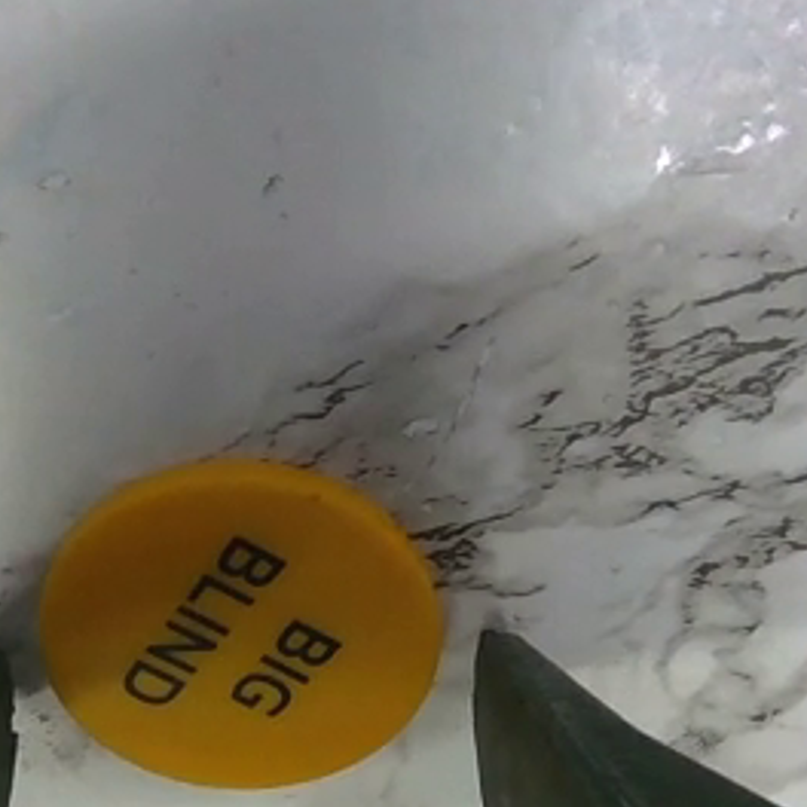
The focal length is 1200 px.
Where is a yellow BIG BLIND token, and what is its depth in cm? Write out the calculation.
Location: (239, 615)
Opposite edges: (41, 625), (441, 625)
Apparent size = 441 - 41 = 400 px
Actual size: about 4.8 cm
Distance from the camera = focal length * actual size / apparent size = 1200 * 4.8 / 400 = 14.4 cm
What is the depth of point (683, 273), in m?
0.122
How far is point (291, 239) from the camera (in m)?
0.121
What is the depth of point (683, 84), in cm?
11.2
